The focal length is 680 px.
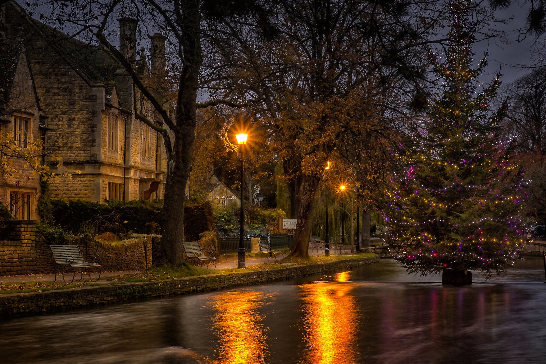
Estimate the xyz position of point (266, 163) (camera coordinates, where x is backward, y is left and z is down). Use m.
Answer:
(-38.99, 0.40, -1.08)

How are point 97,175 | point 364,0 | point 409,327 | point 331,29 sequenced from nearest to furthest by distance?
1. point 364,0
2. point 409,327
3. point 331,29
4. point 97,175

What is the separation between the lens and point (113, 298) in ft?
61.6

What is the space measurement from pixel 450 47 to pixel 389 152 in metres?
10.9

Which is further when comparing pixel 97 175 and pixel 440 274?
pixel 97 175

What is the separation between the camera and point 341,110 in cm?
2975

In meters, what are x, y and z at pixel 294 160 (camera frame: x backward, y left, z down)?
(-34.09, -1.08, -1.07)

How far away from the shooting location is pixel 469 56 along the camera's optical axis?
81.2 feet

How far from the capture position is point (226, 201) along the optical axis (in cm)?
7704

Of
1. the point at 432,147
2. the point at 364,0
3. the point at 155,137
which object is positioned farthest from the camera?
the point at 155,137

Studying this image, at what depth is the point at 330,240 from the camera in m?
69.7

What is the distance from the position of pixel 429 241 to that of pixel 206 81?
11.6 m

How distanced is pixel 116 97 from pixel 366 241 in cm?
2546

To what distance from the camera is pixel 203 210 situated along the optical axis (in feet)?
117

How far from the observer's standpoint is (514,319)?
14262 millimetres

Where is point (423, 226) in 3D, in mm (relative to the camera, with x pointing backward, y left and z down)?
(-24748, -5487, 1630)

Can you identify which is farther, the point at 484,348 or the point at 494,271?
the point at 494,271

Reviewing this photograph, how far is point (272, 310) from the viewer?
16175 mm

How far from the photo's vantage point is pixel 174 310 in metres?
16.6

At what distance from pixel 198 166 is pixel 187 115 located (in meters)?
22.4

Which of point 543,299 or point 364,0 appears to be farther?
point 543,299

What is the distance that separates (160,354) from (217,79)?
780 inches

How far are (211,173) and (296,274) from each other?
126 feet
